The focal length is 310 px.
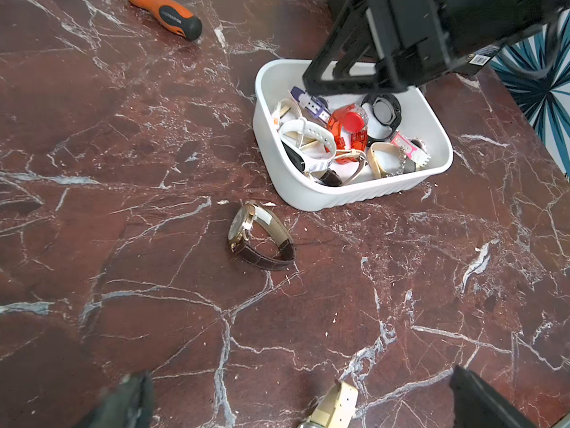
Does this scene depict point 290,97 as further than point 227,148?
Yes

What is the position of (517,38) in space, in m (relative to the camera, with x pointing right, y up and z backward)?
(0.139, 0.098, -0.176)

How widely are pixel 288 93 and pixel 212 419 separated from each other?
32.3 centimetres

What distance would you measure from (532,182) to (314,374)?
0.54 metres

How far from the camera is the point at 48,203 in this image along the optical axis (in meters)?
0.27

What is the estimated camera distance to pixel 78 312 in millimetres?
245

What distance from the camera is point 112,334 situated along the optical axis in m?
0.25

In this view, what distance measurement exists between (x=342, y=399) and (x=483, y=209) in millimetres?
375

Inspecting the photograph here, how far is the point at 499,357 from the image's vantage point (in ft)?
1.16

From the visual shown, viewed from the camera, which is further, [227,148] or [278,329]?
[227,148]

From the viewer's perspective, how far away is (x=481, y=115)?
0.58 meters

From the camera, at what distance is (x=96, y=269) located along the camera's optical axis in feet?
0.86

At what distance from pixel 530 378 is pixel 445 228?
189 mm

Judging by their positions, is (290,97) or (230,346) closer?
(230,346)

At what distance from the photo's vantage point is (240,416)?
249 millimetres

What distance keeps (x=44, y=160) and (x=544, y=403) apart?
57.3 cm

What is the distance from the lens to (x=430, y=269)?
37.7 centimetres

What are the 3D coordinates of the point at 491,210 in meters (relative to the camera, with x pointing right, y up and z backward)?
(0.323, 0.006, -0.468)

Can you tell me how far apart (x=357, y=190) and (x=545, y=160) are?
54.0cm

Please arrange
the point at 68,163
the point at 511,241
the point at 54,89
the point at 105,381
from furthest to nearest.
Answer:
1. the point at 511,241
2. the point at 54,89
3. the point at 68,163
4. the point at 105,381

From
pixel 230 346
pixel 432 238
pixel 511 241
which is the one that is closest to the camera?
pixel 230 346

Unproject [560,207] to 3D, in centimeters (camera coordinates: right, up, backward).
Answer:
(50.2, 1.1, -53.9)

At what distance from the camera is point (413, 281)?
0.36m
